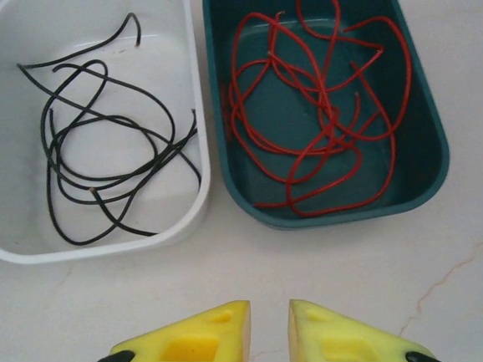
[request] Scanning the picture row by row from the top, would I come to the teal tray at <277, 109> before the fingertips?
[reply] Yep.
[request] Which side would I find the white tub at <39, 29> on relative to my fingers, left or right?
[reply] Easy: left.
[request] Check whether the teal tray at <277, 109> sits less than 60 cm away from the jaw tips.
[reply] yep
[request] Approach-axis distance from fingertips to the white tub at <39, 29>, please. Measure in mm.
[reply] About 266 mm, forward only.
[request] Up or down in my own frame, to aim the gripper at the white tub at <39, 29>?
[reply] Shift up.
